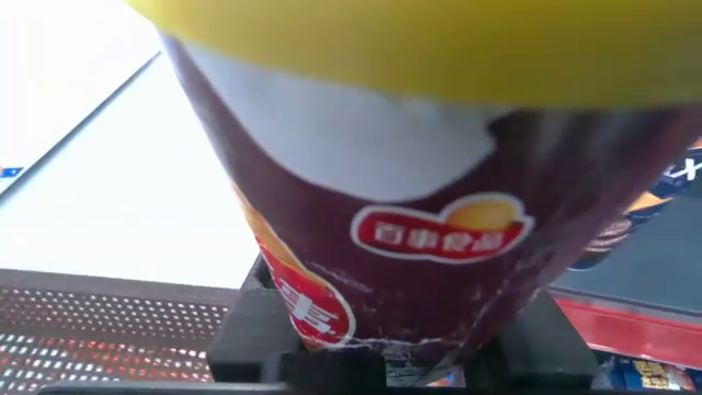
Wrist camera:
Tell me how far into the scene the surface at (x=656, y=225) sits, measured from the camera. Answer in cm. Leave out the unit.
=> 31.5
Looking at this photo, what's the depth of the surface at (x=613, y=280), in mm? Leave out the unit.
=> 276
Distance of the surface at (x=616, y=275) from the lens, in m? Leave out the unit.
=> 0.278
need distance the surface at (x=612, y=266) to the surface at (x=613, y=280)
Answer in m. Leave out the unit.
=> 0.014
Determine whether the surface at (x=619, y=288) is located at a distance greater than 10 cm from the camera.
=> yes
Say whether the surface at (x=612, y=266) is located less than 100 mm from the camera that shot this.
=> no
